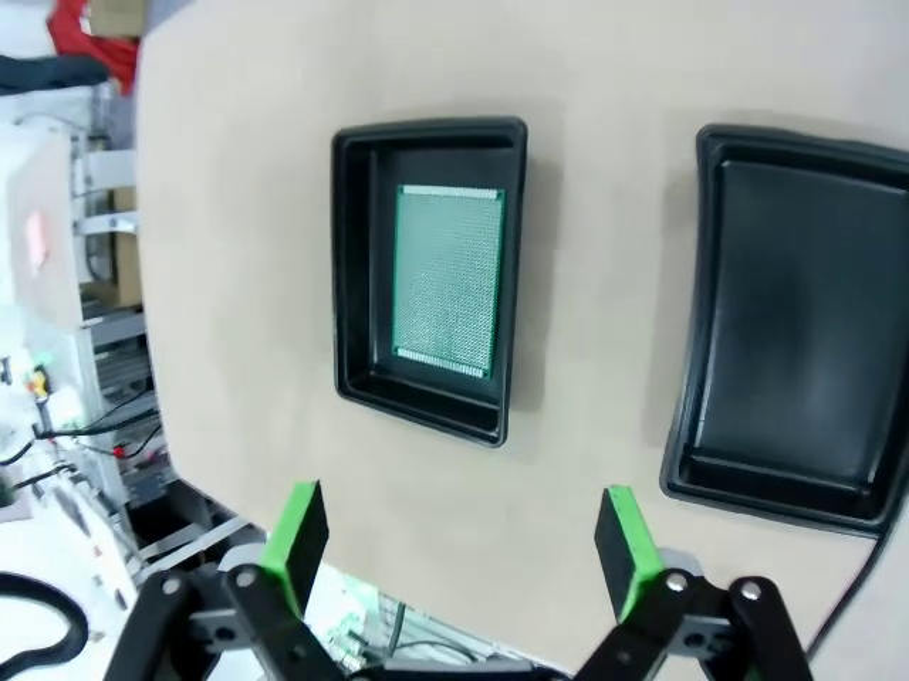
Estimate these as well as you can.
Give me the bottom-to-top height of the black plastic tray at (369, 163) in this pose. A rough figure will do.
32 millimetres.
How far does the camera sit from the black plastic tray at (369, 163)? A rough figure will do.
329 millimetres.
